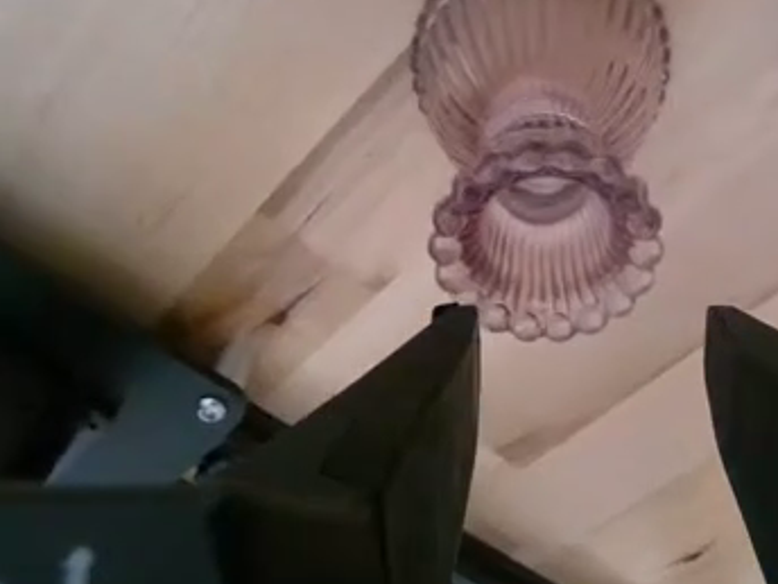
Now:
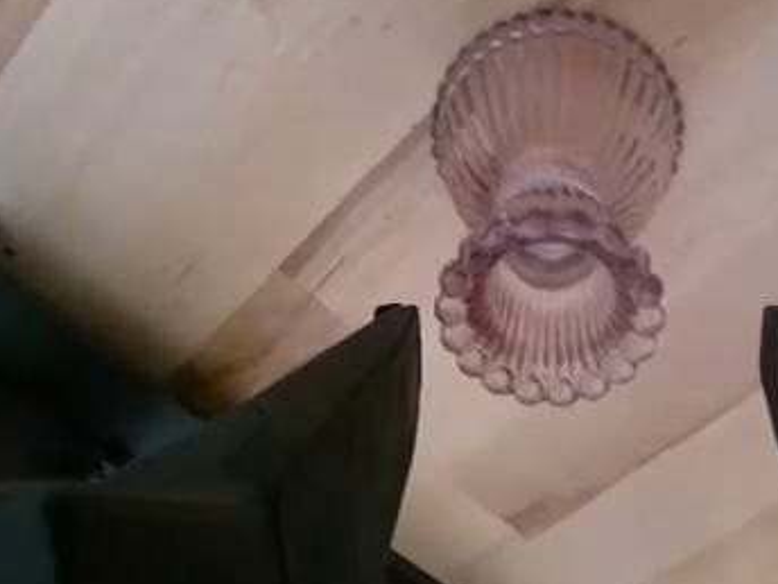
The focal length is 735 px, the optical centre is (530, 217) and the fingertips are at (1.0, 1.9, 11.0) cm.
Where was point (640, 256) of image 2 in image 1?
[638, 188]
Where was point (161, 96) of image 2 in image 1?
[125, 33]
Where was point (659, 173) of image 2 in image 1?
[648, 101]
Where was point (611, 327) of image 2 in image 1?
[608, 260]
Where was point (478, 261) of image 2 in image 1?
[472, 198]
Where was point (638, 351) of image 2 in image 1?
[636, 285]
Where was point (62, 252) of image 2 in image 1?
[31, 201]
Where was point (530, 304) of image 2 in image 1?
[524, 239]
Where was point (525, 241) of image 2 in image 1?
[520, 175]
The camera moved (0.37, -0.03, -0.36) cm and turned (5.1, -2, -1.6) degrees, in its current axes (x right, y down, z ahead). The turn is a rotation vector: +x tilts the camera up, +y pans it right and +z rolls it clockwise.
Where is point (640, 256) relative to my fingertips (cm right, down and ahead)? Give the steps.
Same point in image 1: (638, 188)
Lens distortion: small
Without the rotation = (638, 188) rotated by (-5.1, 2, 1.6) degrees = (664, 257)
Parallax in x = 664 - 640 = 24 px
Pixels from centre = 664 - 530 = 134 px
Depth = (focal length * move right - pixels from centre * move ahead) / parallax = (735 * 0.37 - 134 * (-0.36)) / 24 = (271.95 - (-48.24)) / 24 = 320.19 / 24 = 13.3 cm
Right of the camera = (x - centre x) * depth / focal length = (640 - 530) * 13.3 / 735 = 2.0 cm
Down from the camera = (y - centre y) * depth / focal length = (256 - 217) * 13.3 / 735 = 0.7 cm
Offset = (right, down, depth) - fingertips = (2.0, 0.7, 13.3) - (1.0, 1.9, 11.0) = (1.0, -1.2, 2.3) cm
Between the fingers? no
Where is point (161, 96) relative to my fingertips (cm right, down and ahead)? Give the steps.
Same point in image 1: (125, 33)
Lens distortion: small
Without the rotation = (125, 33) rotated by (-5.1, 2, 1.6) degrees = (169, 93)
Parallax in x = 169 - 161 = 8 px, too small to triangulate
Depth by eye: about 20.5 cm
Right of the camera = (x - centre x) * depth / focal length = (161 - 530) * 20.5 / 735 = -10.3 cm
Down from the camera = (y - centre y) * depth / focal length = (96 - 217) * 20.5 / 735 = -3.4 cm
Offset = (right, down, depth) - fingertips = (-10.3, -3.4, 20.5) - (1.0, 1.9, 11.0) = (-11.3, -5.3, 9.5) cm
Between the fingers? no
